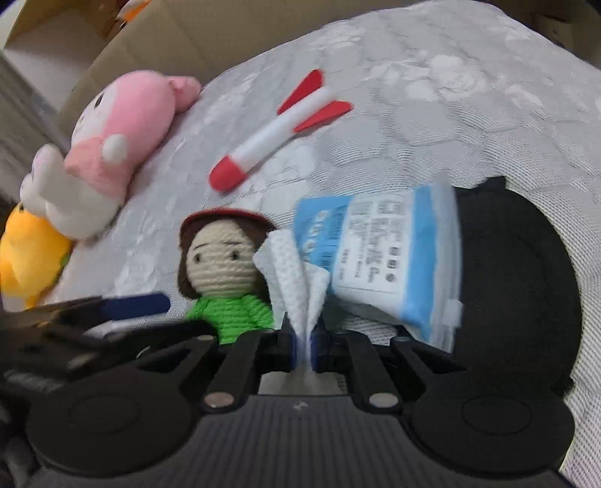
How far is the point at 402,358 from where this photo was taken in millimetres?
77

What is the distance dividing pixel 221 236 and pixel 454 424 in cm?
16.5

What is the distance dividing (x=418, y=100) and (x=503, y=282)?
0.684ft

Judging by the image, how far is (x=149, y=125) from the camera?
43.3 centimetres

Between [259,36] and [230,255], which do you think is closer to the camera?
[230,255]

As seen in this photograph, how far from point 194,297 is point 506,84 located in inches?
13.98

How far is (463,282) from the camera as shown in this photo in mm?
120

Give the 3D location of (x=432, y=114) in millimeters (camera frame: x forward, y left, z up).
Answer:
(214, -120, 131)

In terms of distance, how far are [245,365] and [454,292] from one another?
99 mm

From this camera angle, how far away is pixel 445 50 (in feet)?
0.843

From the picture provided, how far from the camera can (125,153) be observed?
1.222 ft

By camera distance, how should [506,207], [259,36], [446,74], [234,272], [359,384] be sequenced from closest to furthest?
[359,384] → [506,207] → [234,272] → [446,74] → [259,36]

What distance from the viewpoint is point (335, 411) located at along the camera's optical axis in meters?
0.054

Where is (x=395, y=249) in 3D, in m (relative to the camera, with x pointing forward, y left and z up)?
(0.120, -0.042, 0.003)

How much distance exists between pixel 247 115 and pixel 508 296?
1.301ft

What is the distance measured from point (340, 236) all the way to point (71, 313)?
17.5 cm

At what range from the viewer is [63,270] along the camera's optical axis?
50.3 cm

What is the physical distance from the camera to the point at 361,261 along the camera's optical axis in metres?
0.125

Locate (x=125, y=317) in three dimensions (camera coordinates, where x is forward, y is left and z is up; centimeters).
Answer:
(17.5, 13.1, -4.6)

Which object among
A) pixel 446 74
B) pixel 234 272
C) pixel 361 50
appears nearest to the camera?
pixel 234 272

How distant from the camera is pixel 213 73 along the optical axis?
62.0cm

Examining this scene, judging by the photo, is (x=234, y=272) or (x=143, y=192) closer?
(x=234, y=272)
